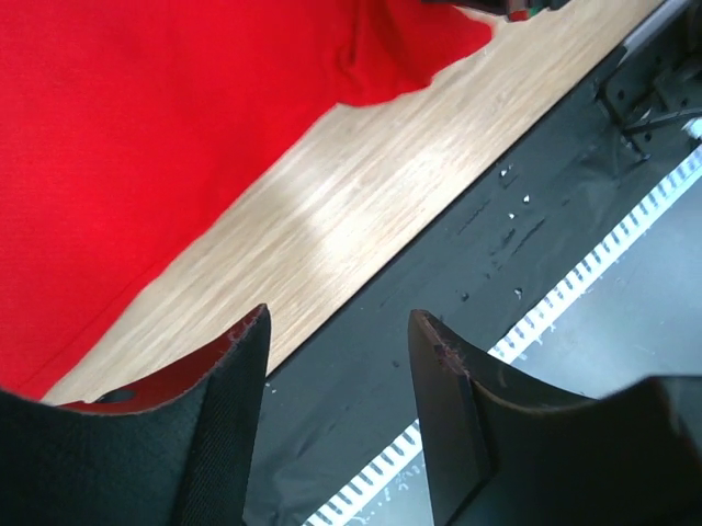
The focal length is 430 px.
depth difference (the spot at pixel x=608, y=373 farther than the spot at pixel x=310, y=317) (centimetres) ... 5.4
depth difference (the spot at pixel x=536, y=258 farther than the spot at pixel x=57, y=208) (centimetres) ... 6.9
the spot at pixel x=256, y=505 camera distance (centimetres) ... 31.4
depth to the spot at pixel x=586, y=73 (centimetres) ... 32.5
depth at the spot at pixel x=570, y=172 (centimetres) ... 32.8
